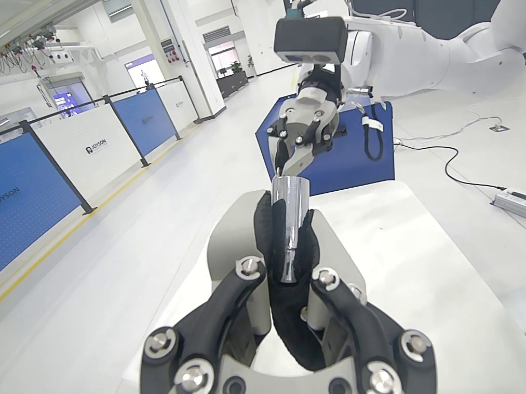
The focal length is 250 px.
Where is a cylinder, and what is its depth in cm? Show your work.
Pixel: (293, 190)
Edge pixels: (287, 282), (291, 176)
Size in the image = sqrt((291 - 287)^2 + (282 - 176)^2) = 106 px
True size ≈ 5.2 cm
Distance = focal length * true size / size in the image = 250 * 5.2 / 106 = 12.3 cm
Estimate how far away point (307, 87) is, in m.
0.320
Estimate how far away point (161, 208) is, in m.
2.532
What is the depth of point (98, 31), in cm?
556.3
